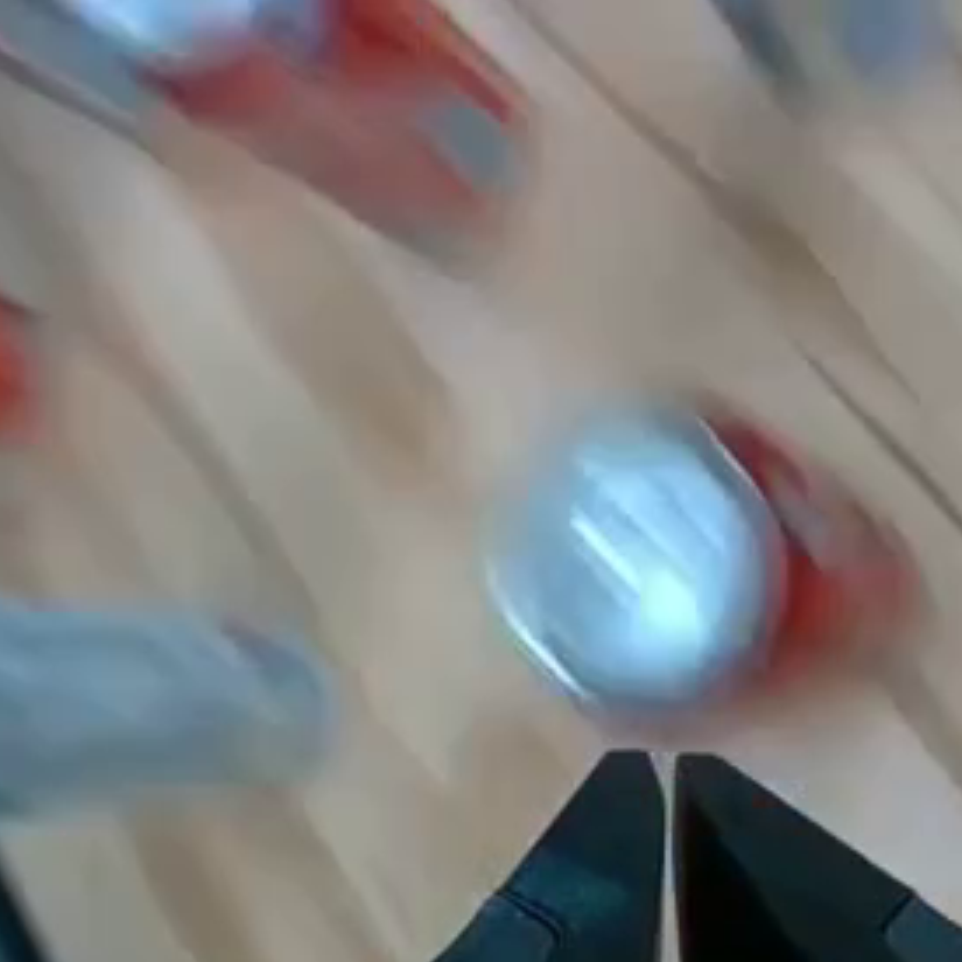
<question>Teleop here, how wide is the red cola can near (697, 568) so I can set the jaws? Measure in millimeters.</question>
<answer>~63 millimeters</answer>
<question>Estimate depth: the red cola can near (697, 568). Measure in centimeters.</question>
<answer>~20.1 centimeters</answer>
